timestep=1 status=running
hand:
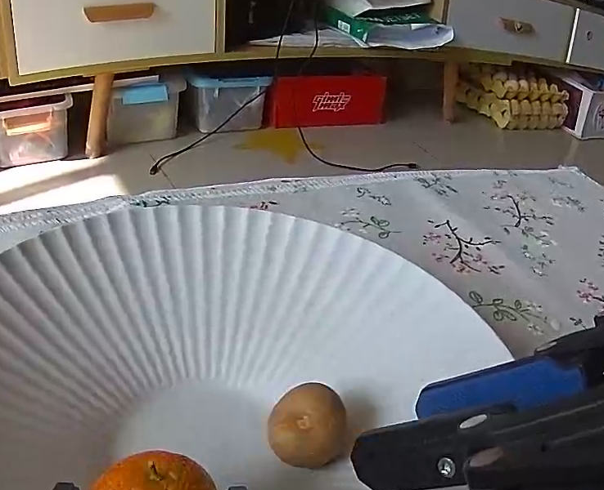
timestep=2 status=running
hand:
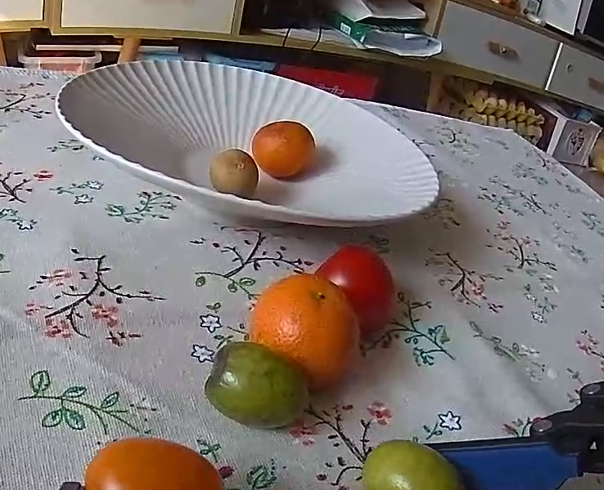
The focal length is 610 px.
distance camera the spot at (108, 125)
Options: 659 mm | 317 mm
317 mm
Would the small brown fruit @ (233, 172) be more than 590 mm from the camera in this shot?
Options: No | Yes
No
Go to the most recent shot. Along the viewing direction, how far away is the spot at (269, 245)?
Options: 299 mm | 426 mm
299 mm
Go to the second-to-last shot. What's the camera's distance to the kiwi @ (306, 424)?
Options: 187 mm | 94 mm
187 mm
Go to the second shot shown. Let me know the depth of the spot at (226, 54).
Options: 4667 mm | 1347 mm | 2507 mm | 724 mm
1347 mm
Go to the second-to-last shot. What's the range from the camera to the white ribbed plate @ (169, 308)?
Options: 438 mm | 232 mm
232 mm
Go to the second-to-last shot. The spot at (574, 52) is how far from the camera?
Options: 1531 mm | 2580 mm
1531 mm
